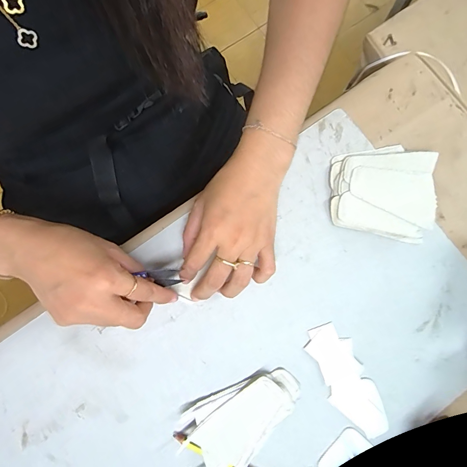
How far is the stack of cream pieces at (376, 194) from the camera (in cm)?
33.1
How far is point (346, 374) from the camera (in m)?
0.307
